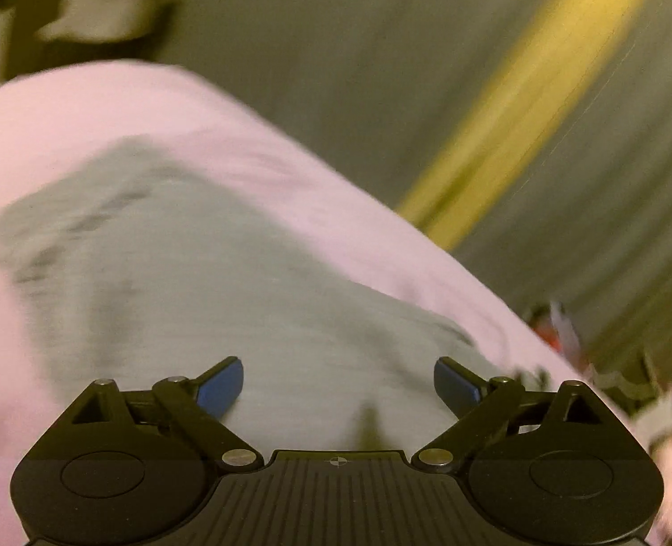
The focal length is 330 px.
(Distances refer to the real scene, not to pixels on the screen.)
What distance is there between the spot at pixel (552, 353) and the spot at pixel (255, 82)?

125.3 cm

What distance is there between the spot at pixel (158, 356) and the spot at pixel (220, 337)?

4.1 cm

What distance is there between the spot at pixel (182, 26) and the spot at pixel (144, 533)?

160.1 cm

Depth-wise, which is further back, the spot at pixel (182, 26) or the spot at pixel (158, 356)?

the spot at pixel (182, 26)

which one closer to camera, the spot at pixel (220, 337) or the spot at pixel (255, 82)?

the spot at pixel (220, 337)

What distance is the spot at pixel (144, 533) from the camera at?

3.5 cm

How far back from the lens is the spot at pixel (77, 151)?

24.4 cm

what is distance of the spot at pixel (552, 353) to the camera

48.0 cm

